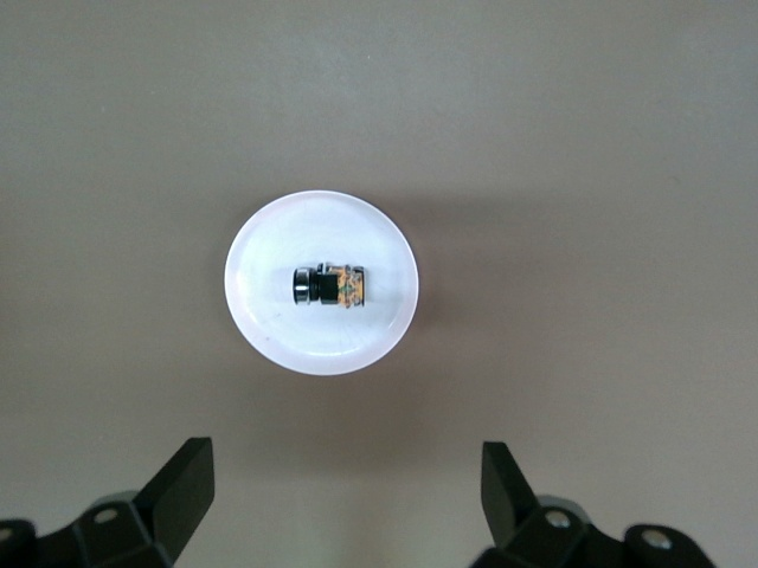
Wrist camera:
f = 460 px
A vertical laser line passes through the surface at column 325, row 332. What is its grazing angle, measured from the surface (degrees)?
roughly 90 degrees

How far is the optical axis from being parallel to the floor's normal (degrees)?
roughly 17 degrees

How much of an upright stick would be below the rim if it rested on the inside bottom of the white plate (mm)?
roughly 17mm

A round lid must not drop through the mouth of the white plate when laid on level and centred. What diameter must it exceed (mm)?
roughly 175mm

